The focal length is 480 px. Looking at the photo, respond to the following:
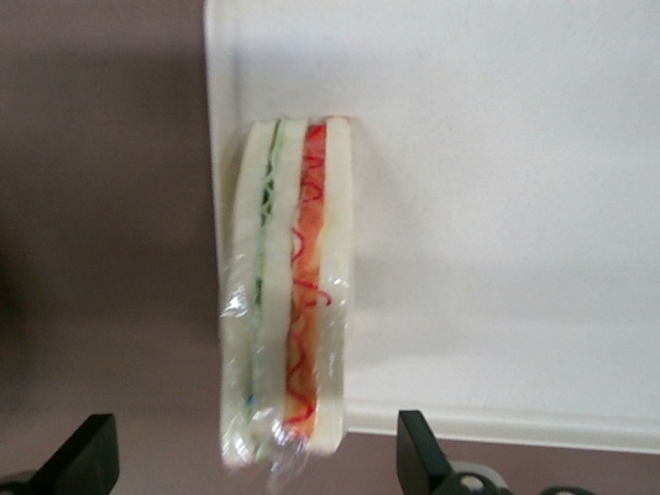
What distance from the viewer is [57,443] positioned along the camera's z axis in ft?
1.120

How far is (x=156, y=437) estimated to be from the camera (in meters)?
0.334

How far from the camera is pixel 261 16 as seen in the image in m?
0.209

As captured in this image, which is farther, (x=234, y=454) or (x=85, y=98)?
(x=85, y=98)

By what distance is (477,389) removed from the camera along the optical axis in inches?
11.81

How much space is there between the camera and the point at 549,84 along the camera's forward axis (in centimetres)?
21.8

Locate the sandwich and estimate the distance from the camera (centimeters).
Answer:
(287, 290), 18.0 centimeters

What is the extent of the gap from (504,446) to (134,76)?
31.8 cm

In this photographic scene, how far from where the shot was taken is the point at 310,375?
0.182 m

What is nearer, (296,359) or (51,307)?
(296,359)

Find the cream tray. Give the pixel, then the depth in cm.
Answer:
(513, 208), 24.5 cm

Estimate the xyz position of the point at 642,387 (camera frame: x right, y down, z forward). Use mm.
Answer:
(192, 86, 294)

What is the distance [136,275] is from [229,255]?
11.1 centimetres

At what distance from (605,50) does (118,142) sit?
0.751ft

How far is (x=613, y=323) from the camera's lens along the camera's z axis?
274 mm

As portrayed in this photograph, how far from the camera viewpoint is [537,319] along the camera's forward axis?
0.275 meters

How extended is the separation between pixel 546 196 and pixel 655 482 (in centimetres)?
24.1

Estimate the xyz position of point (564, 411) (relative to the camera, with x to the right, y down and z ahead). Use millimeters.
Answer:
(150, 105, 306)

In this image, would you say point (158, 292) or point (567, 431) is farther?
point (567, 431)
